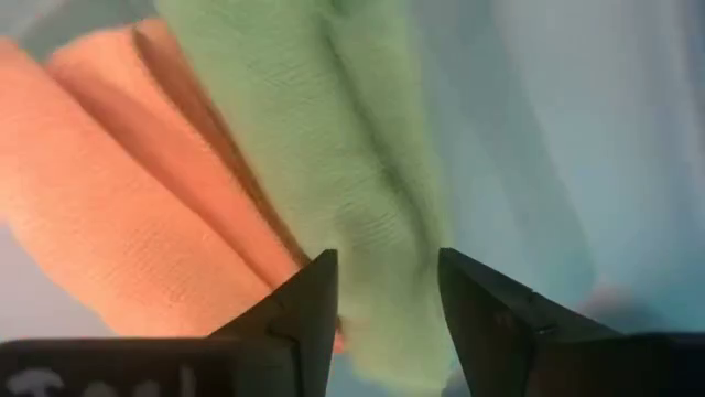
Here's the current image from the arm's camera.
What's the lateral misalignment of the orange towel at (121, 210) relative to the jaws, in cm? Roughly is fine.
Answer: left by 8
What's the lateral misalignment of the green towel at (329, 165) relative to the jaws, in cm? Roughly is fine.
Answer: left by 2
The green towel at (329, 165) - up or down from the gripper axis in the wrist image?
Answer: up
